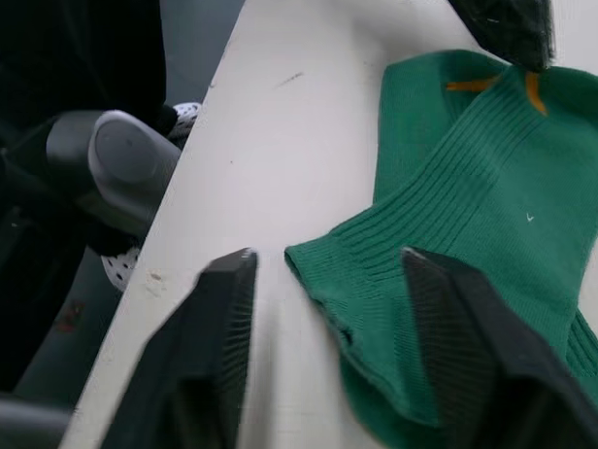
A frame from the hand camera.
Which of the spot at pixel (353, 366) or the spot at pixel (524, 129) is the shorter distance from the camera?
the spot at pixel (353, 366)
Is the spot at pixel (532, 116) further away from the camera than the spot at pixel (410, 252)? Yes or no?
yes
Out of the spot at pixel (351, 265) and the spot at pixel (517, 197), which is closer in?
the spot at pixel (351, 265)
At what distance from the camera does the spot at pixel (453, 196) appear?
0.144 m
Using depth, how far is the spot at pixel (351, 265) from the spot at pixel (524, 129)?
0.106 m
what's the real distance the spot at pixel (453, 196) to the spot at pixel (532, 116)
0.064 m
